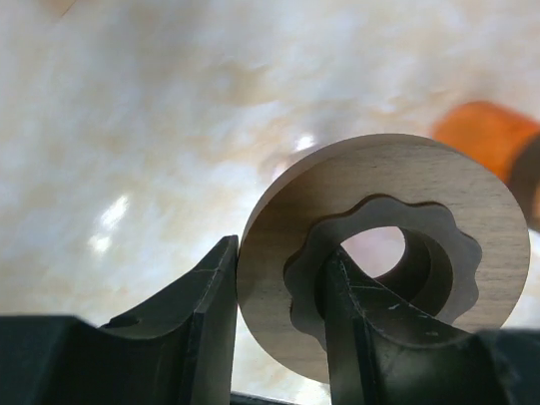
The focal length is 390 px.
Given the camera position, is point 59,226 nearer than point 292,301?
No

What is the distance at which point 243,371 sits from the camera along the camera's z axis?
347 millimetres

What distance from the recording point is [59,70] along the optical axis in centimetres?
23.3

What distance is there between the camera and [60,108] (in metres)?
0.24

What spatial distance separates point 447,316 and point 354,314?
7.7 cm

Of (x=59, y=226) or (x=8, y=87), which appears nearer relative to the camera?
(x=8, y=87)

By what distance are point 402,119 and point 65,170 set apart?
0.807 feet

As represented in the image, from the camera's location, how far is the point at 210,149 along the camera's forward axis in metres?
0.27

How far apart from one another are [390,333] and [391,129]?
26.4 centimetres

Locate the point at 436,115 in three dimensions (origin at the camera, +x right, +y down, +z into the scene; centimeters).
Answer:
(13.4, -7.0, 31.0)

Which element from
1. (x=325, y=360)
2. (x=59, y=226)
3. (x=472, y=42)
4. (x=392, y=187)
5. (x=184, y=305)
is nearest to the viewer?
(x=184, y=305)

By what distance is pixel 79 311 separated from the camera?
0.943 ft

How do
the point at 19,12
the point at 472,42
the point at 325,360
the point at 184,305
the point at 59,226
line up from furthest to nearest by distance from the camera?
1. the point at 472,42
2. the point at 59,226
3. the point at 19,12
4. the point at 325,360
5. the point at 184,305

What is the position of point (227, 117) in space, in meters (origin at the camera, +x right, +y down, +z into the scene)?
(-0.029, -0.059, 0.268)

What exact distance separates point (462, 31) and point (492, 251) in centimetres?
23.2

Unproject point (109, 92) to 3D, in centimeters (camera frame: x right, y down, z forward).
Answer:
(-10.0, -6.9, 24.4)

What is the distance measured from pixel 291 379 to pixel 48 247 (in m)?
0.24

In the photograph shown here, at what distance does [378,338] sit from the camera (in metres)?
0.06

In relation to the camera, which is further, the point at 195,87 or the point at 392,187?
the point at 195,87

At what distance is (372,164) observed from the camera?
0.12 m

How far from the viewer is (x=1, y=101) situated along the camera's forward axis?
0.23 meters

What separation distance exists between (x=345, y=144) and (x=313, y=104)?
16.7 cm

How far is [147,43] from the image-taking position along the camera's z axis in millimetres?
240
